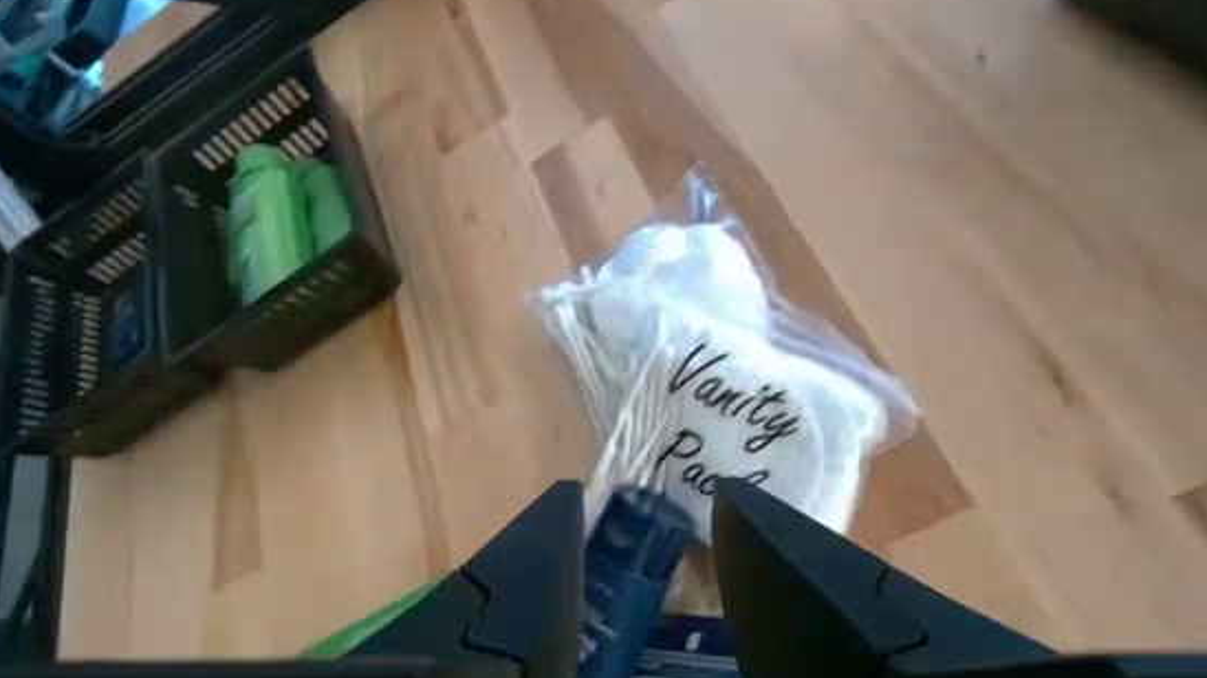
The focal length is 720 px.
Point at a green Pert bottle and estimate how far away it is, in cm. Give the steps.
Position in the image: (272, 249)
Endpoints: (232, 225), (307, 222)
Apparent span = √((307 - 232)² + (225 - 222)²) = 75 px
Real span ≈ 3.7 cm
Distance from the camera = focal length × real span / apparent span = 720 × 3.7 / 75 = 35.5 cm
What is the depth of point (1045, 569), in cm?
19.9
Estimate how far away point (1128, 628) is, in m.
0.187
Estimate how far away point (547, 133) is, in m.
0.350
